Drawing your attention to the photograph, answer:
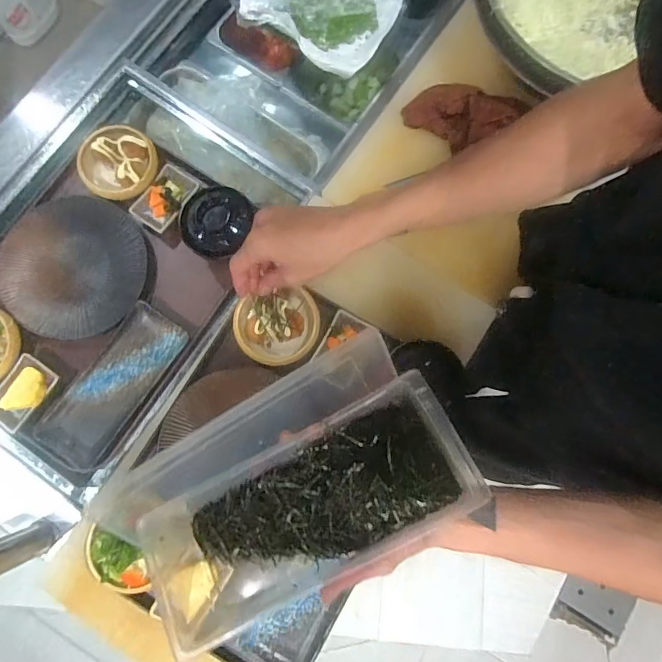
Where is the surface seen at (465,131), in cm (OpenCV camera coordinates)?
(18.1, -26.9, 61.2)

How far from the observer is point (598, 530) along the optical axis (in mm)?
377

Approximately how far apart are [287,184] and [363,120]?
15.7 centimetres

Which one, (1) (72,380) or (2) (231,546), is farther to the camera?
(1) (72,380)

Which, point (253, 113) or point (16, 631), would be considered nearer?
point (253, 113)

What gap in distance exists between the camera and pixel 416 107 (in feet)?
2.04

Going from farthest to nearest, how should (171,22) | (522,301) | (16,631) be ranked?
1. (16,631)
2. (171,22)
3. (522,301)

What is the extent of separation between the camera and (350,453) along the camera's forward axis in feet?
1.24

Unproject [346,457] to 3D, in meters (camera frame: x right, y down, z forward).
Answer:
(0.013, 0.105, 0.377)

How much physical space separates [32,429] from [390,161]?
58.7 centimetres

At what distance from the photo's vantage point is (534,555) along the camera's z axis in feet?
1.29

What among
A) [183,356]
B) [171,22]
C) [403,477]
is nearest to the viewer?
[403,477]

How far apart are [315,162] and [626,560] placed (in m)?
0.62

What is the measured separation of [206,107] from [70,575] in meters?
0.66

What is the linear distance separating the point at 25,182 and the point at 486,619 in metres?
1.53

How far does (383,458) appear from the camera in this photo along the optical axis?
14.61 inches

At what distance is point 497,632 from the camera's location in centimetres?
130.3

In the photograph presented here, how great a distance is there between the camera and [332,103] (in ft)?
2.58

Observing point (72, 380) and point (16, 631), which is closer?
point (72, 380)

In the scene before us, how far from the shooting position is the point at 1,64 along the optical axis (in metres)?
1.53

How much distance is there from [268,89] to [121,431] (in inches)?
22.05

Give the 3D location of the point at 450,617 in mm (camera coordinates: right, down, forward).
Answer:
(352, 843, 1332)

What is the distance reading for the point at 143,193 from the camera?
63.5cm
